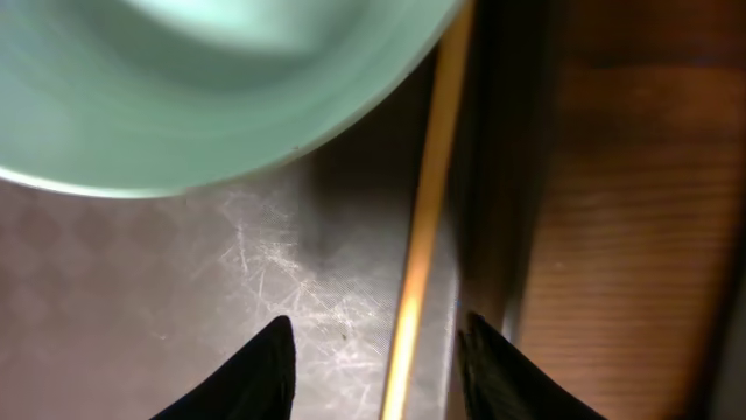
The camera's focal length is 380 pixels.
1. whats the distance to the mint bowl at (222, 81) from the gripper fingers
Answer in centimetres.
8.0cm in a straight line.
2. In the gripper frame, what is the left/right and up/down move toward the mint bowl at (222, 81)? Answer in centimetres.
Move 4.0cm to the left and 6.0cm up.
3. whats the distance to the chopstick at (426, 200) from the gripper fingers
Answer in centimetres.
4.2cm in a straight line.
